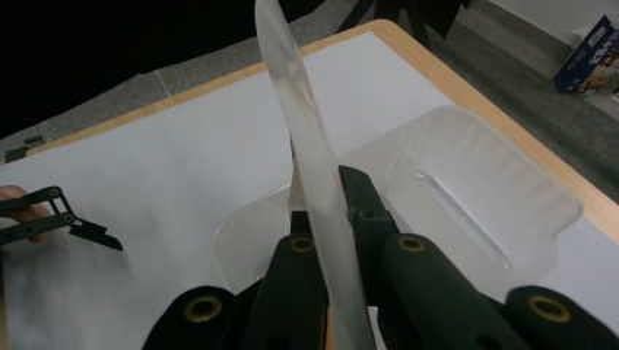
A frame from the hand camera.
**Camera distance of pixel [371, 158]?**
26.0 cm.

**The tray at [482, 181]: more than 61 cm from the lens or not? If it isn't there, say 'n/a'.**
no

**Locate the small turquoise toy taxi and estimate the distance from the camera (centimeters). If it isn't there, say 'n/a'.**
n/a

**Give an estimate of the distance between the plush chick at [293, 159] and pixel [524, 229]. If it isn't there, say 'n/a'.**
n/a

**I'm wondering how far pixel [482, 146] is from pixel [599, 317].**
It comes to 17.2 cm.

